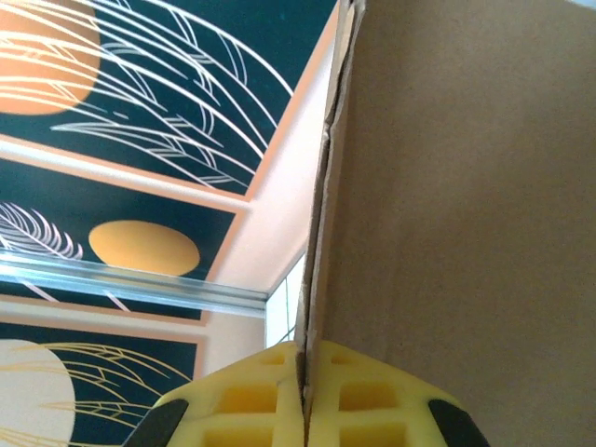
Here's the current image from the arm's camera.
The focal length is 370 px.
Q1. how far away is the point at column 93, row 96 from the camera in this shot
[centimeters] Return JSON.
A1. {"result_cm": 39.5}

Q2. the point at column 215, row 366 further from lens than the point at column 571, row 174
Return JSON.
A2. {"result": true}

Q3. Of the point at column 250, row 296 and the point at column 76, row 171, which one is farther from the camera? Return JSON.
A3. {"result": "point at column 250, row 296"}

